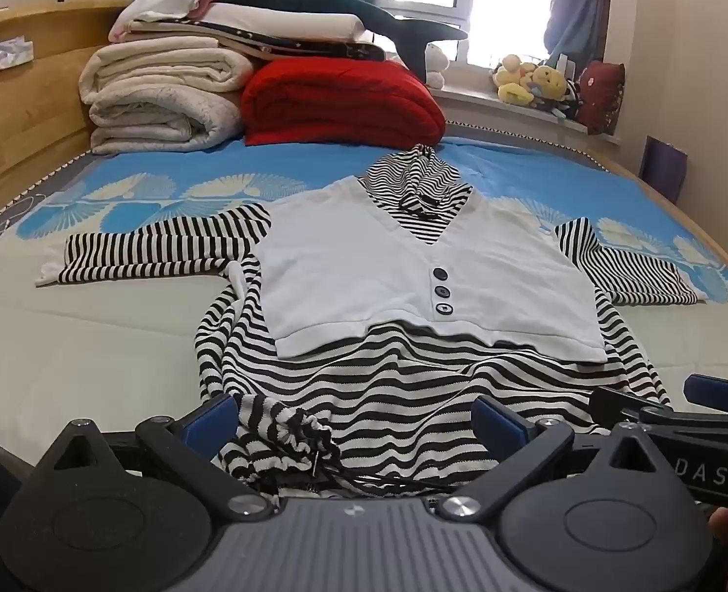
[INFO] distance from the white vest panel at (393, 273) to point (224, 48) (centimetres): 91.7
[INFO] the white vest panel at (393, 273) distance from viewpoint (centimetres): 45.8
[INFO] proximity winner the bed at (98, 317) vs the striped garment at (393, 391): striped garment
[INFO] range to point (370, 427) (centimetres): 27.7
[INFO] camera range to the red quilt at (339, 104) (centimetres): 88.9
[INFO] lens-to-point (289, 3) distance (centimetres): 87.9
